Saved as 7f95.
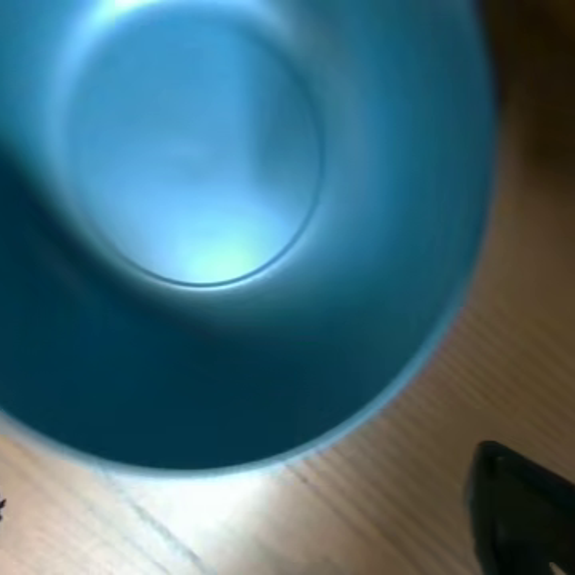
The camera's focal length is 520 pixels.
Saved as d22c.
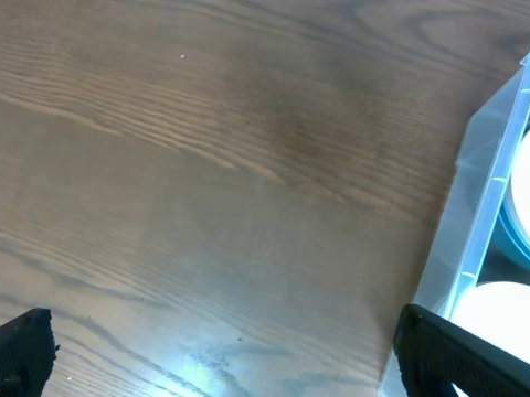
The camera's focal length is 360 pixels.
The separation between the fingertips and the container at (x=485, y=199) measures twenty-seven centimetres.
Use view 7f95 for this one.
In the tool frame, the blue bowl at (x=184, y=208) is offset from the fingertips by one centimetre to the left, one centimetre up and eleven centimetres forward.
